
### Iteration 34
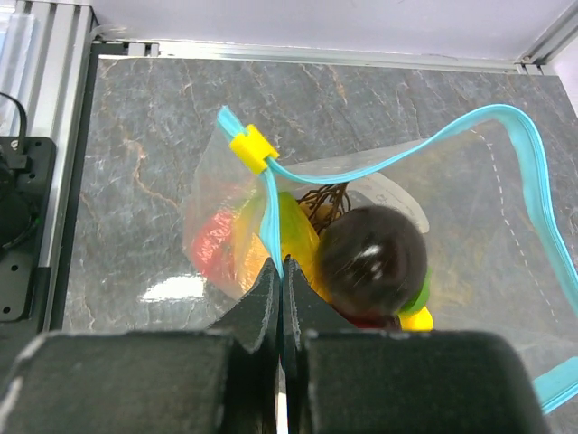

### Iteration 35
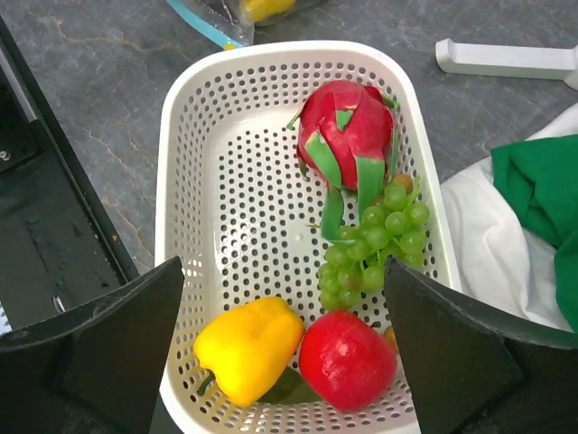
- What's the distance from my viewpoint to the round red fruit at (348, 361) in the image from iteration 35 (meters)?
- Roughly 0.274 metres from the viewpoint.
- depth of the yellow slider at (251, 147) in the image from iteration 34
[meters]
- Maybe 0.117 metres.
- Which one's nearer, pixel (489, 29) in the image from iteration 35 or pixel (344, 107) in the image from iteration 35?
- Pixel (344, 107) in the image from iteration 35 is nearer.
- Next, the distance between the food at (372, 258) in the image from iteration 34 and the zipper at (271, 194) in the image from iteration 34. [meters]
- Straight line: 0.075 metres.
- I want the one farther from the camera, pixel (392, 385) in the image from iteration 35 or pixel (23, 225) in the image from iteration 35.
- Pixel (23, 225) in the image from iteration 35 is further.
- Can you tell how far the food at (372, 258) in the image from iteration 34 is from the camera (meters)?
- It's 0.177 metres away.
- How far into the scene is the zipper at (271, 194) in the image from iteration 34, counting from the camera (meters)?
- About 0.127 metres.
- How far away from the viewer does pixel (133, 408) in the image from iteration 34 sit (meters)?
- It's about 0.030 metres away.
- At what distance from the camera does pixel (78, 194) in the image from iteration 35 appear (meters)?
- Depth: 0.406 metres.
